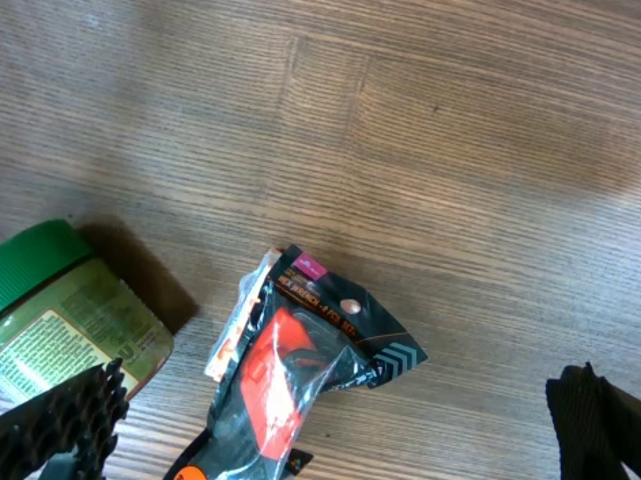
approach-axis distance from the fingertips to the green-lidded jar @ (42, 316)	7.4 cm.
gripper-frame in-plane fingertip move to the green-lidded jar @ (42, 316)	Left by 11.8 cm, down by 3.5 cm.
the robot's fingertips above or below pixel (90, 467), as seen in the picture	Above.
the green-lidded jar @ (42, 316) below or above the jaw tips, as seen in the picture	Above.
